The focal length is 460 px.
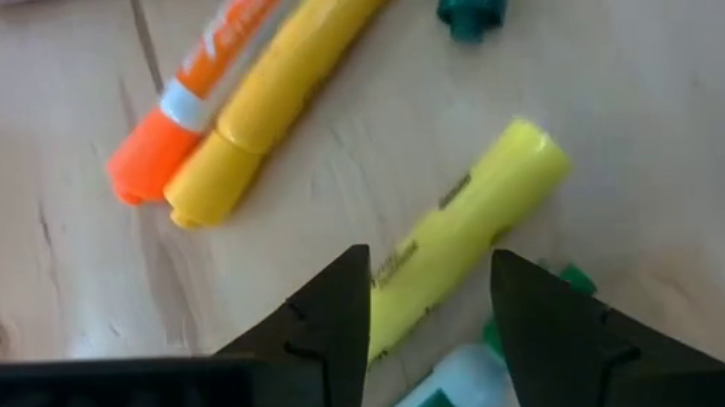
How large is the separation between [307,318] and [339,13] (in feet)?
0.276

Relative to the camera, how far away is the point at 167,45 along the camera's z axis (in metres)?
0.151

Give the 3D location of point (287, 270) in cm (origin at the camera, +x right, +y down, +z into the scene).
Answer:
(-2.2, 2.0, 13.8)

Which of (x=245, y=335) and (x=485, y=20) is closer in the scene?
(x=245, y=335)

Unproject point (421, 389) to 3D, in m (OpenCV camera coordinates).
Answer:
(0.015, 0.046, 0.115)

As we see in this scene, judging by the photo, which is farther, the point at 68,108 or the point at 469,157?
the point at 68,108

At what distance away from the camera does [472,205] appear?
11.1 cm

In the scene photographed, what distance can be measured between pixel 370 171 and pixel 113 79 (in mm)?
94

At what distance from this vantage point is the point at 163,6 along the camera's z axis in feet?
0.499

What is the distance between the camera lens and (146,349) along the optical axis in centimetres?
14.9

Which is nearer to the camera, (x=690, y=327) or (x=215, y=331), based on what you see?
(x=690, y=327)

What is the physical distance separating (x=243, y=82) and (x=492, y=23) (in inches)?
2.70

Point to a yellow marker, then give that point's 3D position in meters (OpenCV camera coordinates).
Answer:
(461,229), at (0.025, 0.006, 0.113)

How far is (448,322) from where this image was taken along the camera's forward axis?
12.5cm

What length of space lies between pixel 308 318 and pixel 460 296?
64mm

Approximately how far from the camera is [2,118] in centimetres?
16.7

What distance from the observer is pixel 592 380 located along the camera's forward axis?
6.2cm

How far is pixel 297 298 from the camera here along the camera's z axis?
0.078 meters
